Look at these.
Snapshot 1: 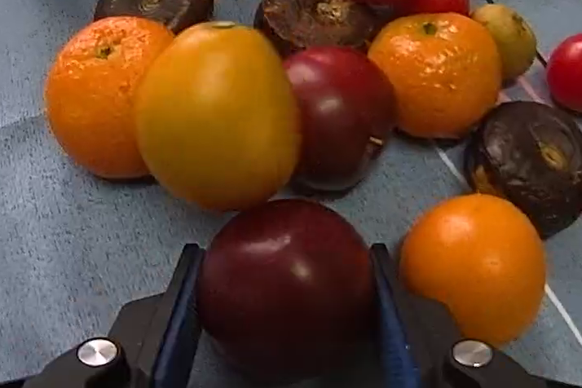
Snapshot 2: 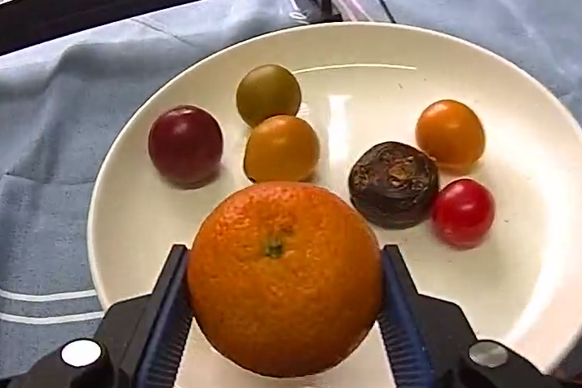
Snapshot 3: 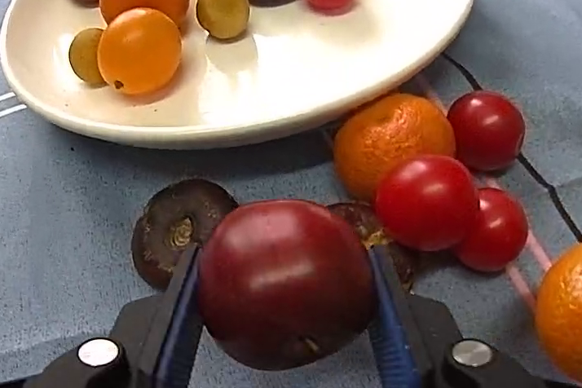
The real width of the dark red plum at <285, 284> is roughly 0.036m.
